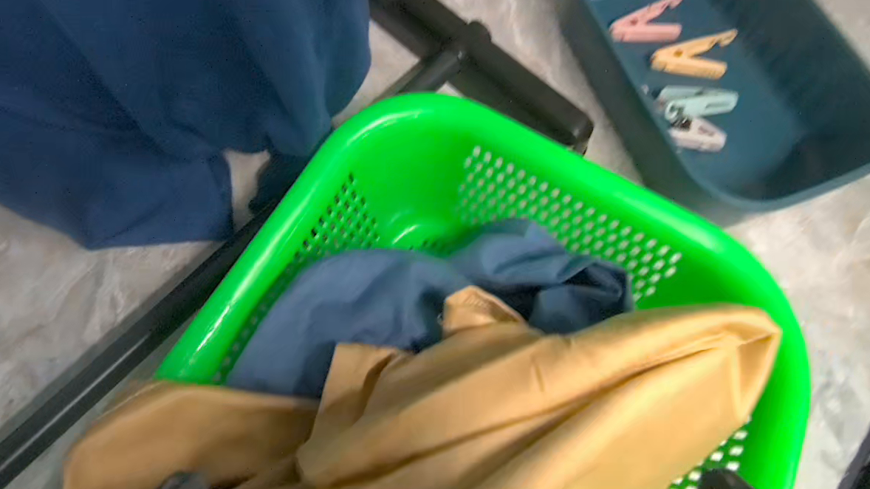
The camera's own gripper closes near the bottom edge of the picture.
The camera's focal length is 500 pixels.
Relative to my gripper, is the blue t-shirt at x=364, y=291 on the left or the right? The answer is left.
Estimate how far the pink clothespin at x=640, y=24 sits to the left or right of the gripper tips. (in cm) Looks like 16.7 centimetres right.
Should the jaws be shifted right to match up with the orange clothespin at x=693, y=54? yes
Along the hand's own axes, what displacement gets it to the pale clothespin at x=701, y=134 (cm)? You'd move 19.7 centimetres right, 4.0 centimetres down and 30.8 centimetres forward.
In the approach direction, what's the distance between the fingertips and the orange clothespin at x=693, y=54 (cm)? About 37.5 centimetres along the axis.
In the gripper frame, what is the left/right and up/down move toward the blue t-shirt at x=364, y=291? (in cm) To center the blue t-shirt at x=364, y=291 on the tool axis, the gripper moves 4.1 centimetres left and 5.5 centimetres down.
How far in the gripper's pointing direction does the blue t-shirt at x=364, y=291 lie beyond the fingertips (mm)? Approximately 135 millimetres.
